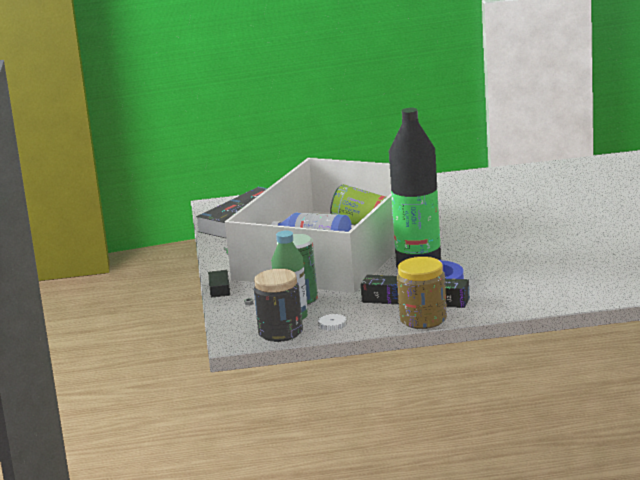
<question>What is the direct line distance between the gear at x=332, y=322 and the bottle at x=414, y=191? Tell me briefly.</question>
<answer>From the gear at x=332, y=322 to the bottle at x=414, y=191 it is 0.32 meters.</answer>
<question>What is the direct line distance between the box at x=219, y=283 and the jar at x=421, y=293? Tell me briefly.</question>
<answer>From the box at x=219, y=283 to the jar at x=421, y=293 it is 0.43 meters.</answer>
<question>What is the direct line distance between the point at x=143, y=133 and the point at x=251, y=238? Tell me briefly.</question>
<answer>From the point at x=143, y=133 to the point at x=251, y=238 it is 2.60 meters.</answer>
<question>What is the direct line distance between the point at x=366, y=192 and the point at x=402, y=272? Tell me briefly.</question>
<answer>From the point at x=366, y=192 to the point at x=402, y=272 it is 0.42 meters.</answer>
